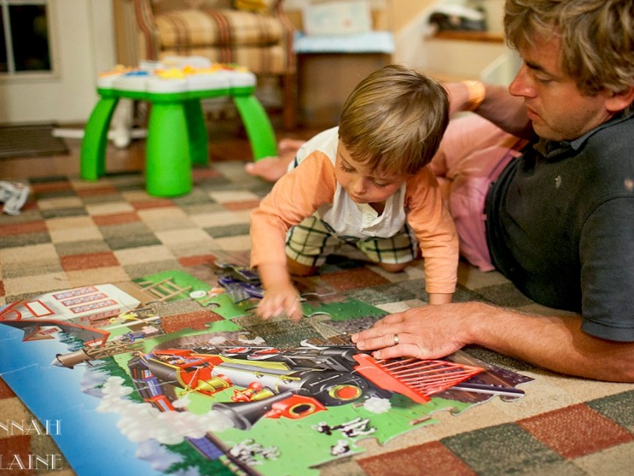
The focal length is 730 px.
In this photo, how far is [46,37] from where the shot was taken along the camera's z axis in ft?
11.0

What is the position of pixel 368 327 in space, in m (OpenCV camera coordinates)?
(0.09, 0.15, 1.22)

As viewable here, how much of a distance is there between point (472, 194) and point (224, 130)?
6.40 feet

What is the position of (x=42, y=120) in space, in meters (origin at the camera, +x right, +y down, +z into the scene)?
(-1.24, -0.53, 3.37)

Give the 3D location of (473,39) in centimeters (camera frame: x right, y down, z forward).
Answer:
(73, -92, 333)

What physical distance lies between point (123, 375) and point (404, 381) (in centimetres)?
40

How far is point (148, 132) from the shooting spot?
2065 millimetres

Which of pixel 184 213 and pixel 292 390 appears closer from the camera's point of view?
pixel 292 390

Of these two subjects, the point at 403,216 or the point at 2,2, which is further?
the point at 2,2

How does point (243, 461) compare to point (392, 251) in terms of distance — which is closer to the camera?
point (243, 461)

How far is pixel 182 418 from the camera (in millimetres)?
950

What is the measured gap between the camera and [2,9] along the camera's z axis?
3261mm

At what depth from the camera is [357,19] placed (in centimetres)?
346

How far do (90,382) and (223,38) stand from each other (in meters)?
2.10

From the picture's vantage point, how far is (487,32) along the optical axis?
3.45m

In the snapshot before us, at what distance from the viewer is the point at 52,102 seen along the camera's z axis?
3.39 m

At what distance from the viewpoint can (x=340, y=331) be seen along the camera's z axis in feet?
3.98

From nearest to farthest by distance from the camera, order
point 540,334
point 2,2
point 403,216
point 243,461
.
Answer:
1. point 243,461
2. point 540,334
3. point 403,216
4. point 2,2

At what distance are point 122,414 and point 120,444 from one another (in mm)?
69

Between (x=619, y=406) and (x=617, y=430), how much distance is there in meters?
0.06

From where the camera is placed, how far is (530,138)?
1395 millimetres

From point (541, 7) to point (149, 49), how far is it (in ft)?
7.08

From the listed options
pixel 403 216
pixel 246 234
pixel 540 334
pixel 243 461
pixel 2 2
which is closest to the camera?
pixel 243 461
